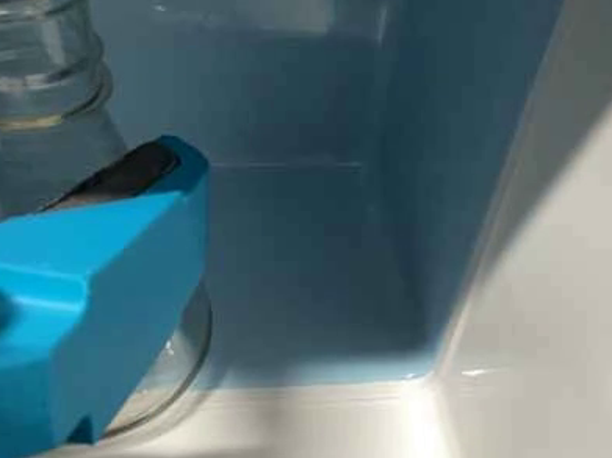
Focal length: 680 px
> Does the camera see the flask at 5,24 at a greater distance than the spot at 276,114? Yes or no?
no
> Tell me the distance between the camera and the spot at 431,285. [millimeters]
249
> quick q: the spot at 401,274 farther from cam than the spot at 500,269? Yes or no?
yes
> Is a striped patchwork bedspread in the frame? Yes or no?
no
